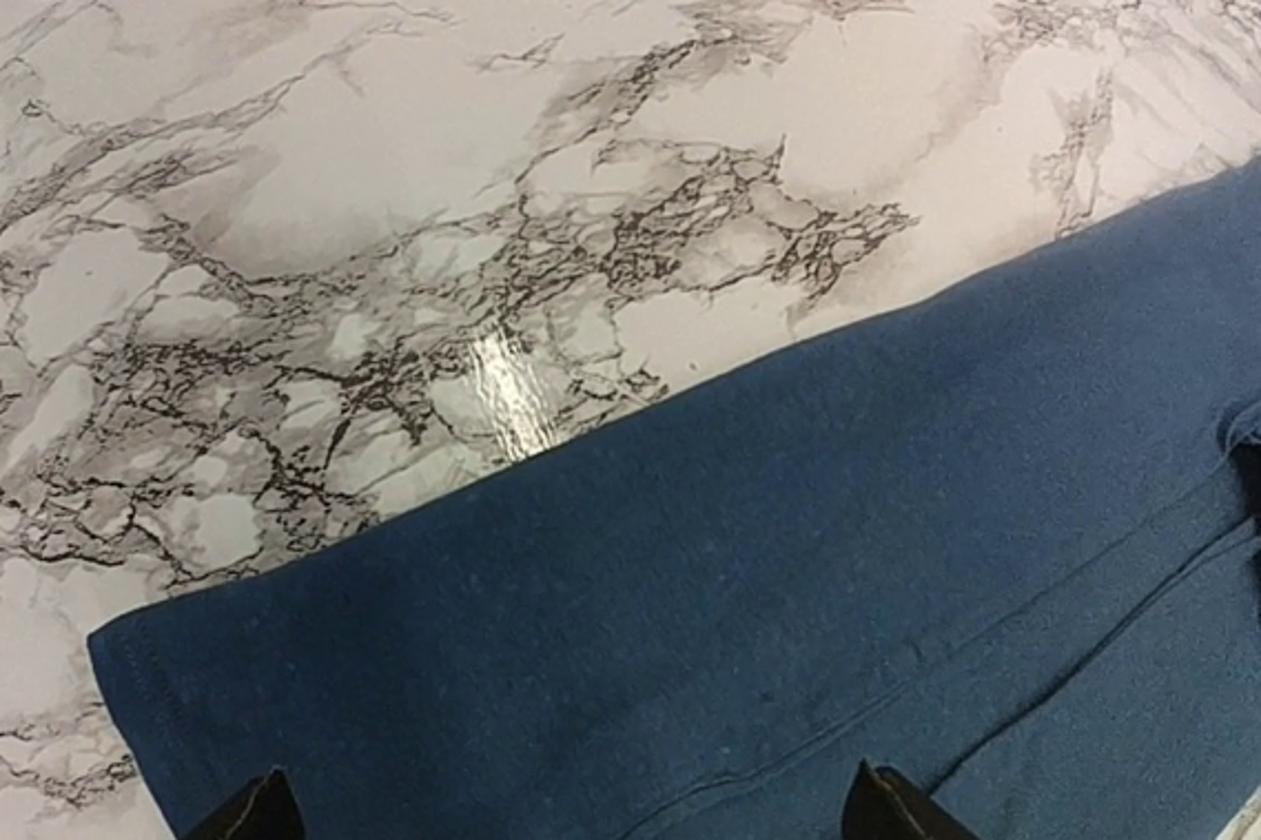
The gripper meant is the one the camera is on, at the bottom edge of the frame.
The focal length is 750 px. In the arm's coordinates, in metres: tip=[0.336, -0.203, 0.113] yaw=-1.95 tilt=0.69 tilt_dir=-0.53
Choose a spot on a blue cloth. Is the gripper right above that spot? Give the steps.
Blue cloth: at (568, 705)
Going straight down, the gripper lands at: (530, 724)
Gap right in the image ~ 0.010 m
Gap up in the image ~ 0.005 m
Image right, in the arm's axes = (cos(yaw), sin(yaw)) = (cos(-1.95), sin(-1.95)) = (-0.370, -0.929)
Image up, in the arm's axes = (-sin(yaw), cos(yaw)) = (0.929, -0.370)
Move = gap right * image right + gap up * image up = 0.010 * (-0.370, -0.929) + 0.005 * (0.929, -0.370) = (0.001, -0.011) m
Target = tip + move = (0.336, -0.203) + (0.001, -0.011) = (0.337, -0.214) m
Distance to move = sqrt(0.001**2 + (-0.011)**2) = 0.011 m
Lined up (within 0.02 m)? 0.011 < 0.02, so yes
